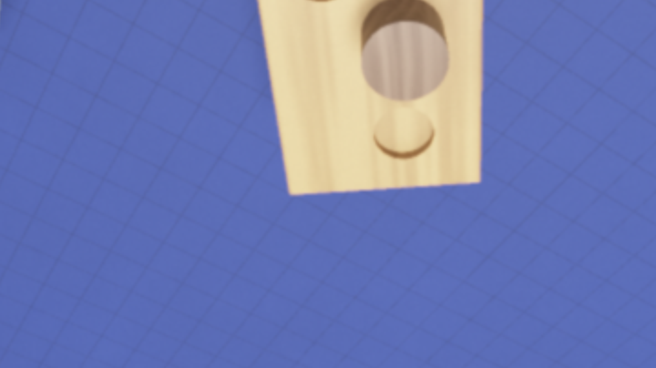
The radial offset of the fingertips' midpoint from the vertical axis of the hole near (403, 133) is 0.054 meters.
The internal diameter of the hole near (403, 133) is 0.017 meters.
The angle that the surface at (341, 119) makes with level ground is 0 deg.
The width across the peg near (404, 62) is 0.022 meters.
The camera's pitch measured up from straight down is 36 deg.
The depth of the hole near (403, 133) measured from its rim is 0.004 meters.
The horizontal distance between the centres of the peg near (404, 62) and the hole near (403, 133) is 0.030 meters.
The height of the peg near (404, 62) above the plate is 0.015 meters.
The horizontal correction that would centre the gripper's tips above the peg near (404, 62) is 0.023 meters.
